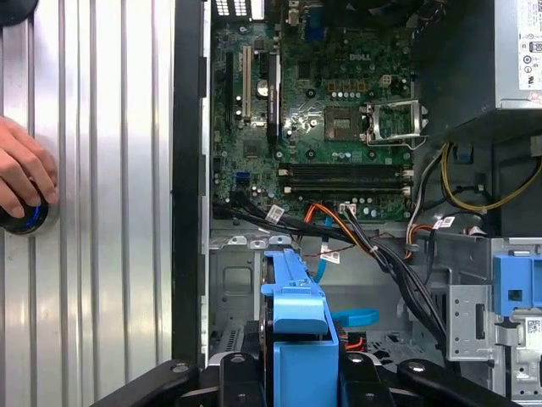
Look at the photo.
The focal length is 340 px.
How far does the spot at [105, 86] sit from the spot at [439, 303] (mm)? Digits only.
503

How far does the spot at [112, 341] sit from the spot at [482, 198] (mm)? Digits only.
501

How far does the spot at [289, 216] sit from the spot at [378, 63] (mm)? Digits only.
230

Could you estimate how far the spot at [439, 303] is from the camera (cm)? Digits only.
41.3

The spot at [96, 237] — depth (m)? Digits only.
0.426

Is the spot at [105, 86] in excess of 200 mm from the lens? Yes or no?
yes

